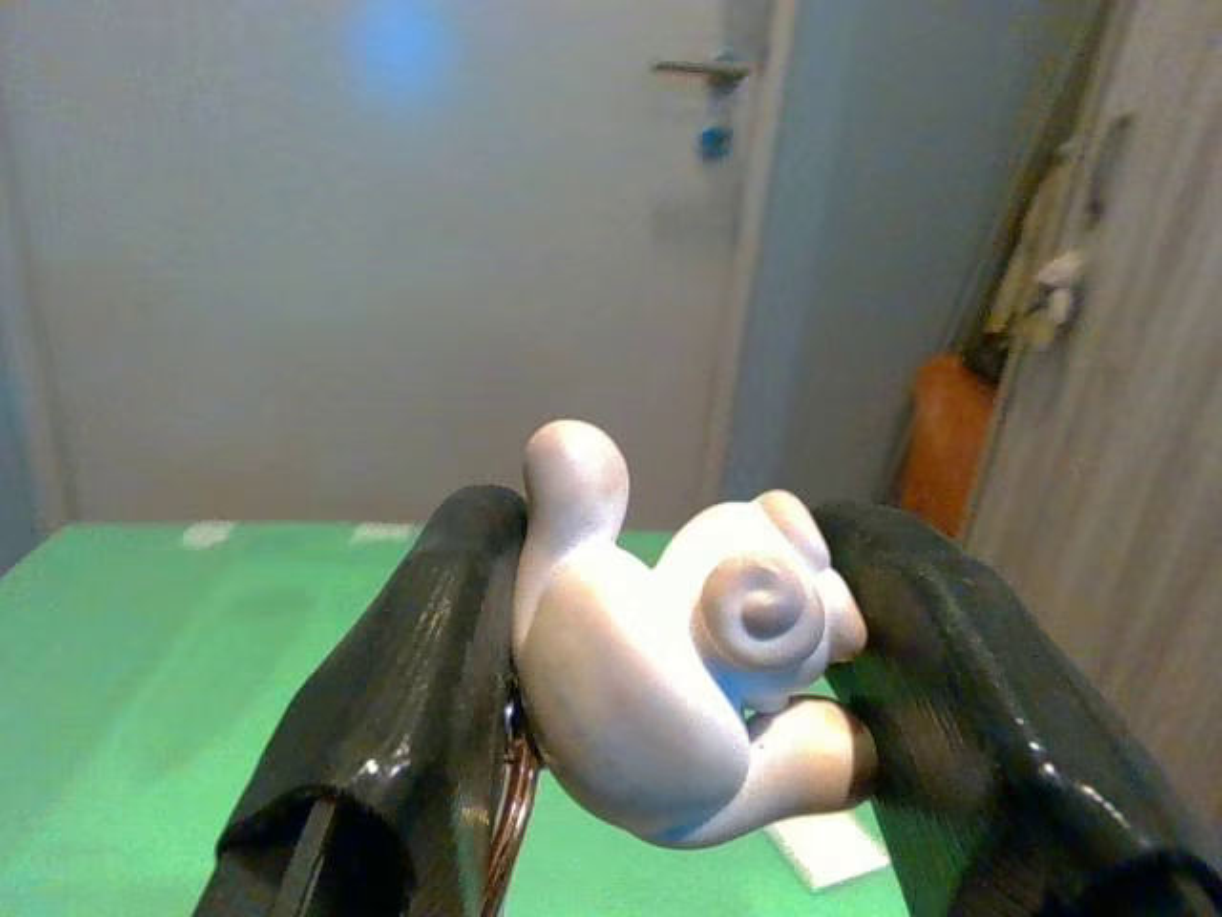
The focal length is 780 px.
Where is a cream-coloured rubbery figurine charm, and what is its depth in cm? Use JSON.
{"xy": [663, 673], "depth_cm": 7.1}
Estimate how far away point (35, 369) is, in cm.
91.4
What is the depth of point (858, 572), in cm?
8.2
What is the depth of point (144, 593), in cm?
55.7
